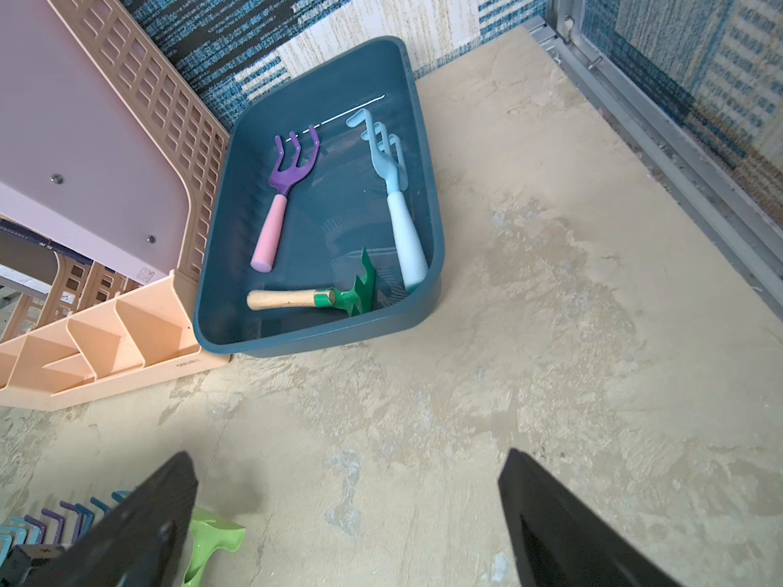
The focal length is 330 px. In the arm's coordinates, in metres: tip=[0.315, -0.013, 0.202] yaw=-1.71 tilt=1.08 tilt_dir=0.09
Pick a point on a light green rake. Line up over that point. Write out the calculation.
Light green rake: at (211, 538)
Spot straight below the gripper: (449, 505)
Gap right in the image ~ -0.182 m
Gap up in the image ~ -0.022 m
Image right, in the arm's axes = (cos(yaw), sin(yaw)) = (cos(-1.71), sin(-1.71)) = (-0.139, -0.990)
Image up, in the arm's axes = (-sin(yaw), cos(yaw)) = (0.990, -0.139)
Move = gap right * image right + gap up * image up = -0.182 * (-0.139, -0.990) + (-0.022) * (0.990, -0.139) = (0.004, 0.183) m
New position = tip + move = (0.315, -0.013) + (0.004, 0.183) = (0.319, 0.170) m
Distance to move = sqrt(0.004**2 + 0.183**2) = 0.183 m
Lined up before moving (within 0.02 m)? 0.183 >= 0.02, so no
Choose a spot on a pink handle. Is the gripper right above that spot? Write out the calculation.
Pink handle: at (280, 203)
Spot straight below the gripper: (449, 505)
Gap right in the image ~ -0.165 m
Gap up in the image ~ 0.316 m
Image right, in the arm's axes = (cos(yaw), sin(yaw)) = (cos(-1.71), sin(-1.71)) = (-0.139, -0.990)
Image up, in the arm's axes = (-sin(yaw), cos(yaw)) = (0.990, -0.139)
Move = gap right * image right + gap up * image up = -0.165 * (-0.139, -0.990) + 0.316 * (0.990, -0.139) = (0.336, 0.119) m
New position = tip + move = (0.315, -0.013) + (0.336, 0.119) = (0.651, 0.106) m
Distance to move = sqrt(0.336**2 + 0.119**2) = 0.356 m
Lined up (within 0.02 m)? 0.356 >= 0.02, so no
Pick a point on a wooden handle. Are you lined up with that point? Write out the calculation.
Wooden handle: at (308, 299)
Spot straight below the gripper: (449, 505)
Gap right in the image ~ -0.115 m
Gap up in the image ~ 0.172 m
Image right, in the arm's axes = (cos(yaw), sin(yaw)) = (cos(-1.71), sin(-1.71)) = (-0.139, -0.990)
Image up, in the arm's axes = (-sin(yaw), cos(yaw)) = (0.990, -0.139)
Move = gap right * image right + gap up * image up = -0.115 * (-0.139, -0.990) + 0.172 * (0.990, -0.139) = (0.186, 0.090) m
New position = tip + move = (0.315, -0.013) + (0.186, 0.090) = (0.501, 0.077) m
Distance to move = sqrt(0.186**2 + 0.090**2) = 0.207 m
Lined up (within 0.02 m)? 0.207 >= 0.02, so no
